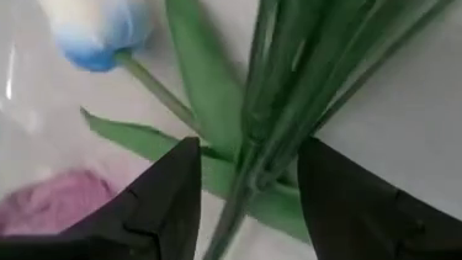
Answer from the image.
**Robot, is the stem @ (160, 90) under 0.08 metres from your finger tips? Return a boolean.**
true

